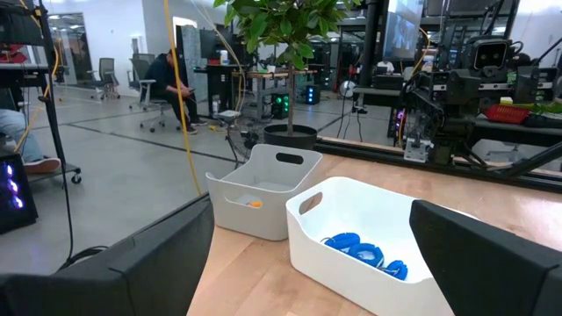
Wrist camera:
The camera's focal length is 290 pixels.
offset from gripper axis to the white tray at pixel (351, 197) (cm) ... 7.8 to the right, then 11.6 down
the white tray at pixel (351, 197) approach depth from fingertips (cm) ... 23.7
